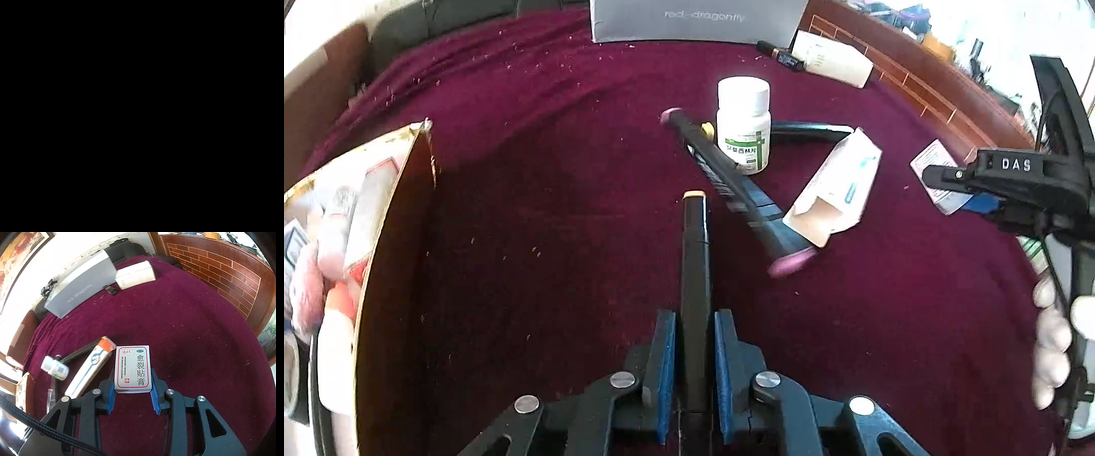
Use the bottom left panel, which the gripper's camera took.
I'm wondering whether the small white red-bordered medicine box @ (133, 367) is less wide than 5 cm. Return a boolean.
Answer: true
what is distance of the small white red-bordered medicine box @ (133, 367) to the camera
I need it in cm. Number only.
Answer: 9.5
